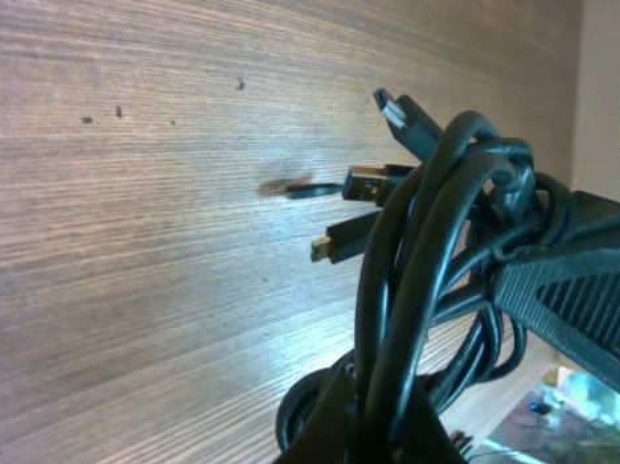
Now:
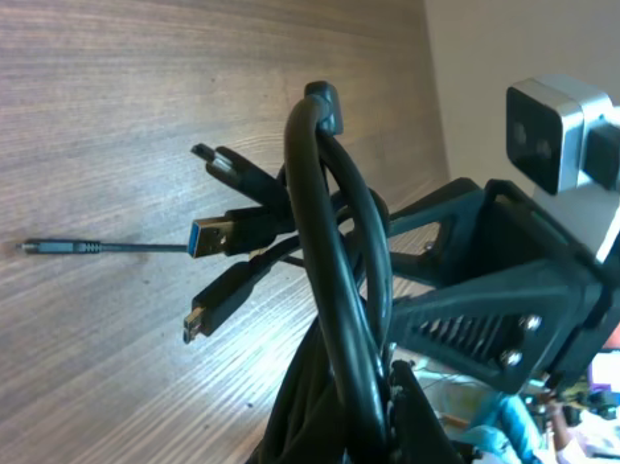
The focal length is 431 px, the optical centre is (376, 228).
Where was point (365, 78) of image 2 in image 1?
[505, 125]
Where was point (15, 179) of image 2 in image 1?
[186, 160]
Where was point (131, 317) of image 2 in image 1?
[244, 310]
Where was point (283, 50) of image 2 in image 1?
[435, 85]
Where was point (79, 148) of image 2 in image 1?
[243, 143]
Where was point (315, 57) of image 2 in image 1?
[463, 96]
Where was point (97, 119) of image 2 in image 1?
[263, 120]
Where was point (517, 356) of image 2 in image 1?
moved
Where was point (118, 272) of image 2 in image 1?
[244, 264]
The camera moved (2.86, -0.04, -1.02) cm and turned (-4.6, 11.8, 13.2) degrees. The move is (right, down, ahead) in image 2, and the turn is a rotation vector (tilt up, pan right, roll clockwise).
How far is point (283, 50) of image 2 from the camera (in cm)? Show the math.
Match in image 1: (435, 85)
Lens distortion: small
With the camera's turn undone = (435, 85) rotated by (4.6, -11.8, -13.2) degrees = (308, 46)
Shift in x = 308 - 283 = 25 px
Pixels from centre = 308 - 376 = -68 px
Depth = (focal length × move right - pixels from centre × move ahead) / shift = (431 × 2.86 - (-68) × (-1.02)) / 25 = (1232.66 - 69.36) / 25 = 1163.3 / 25 = 46.5 cm
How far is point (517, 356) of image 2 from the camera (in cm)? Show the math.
Match in image 1: it moved, so can't triangulate
Depth ≈ 17.9 cm
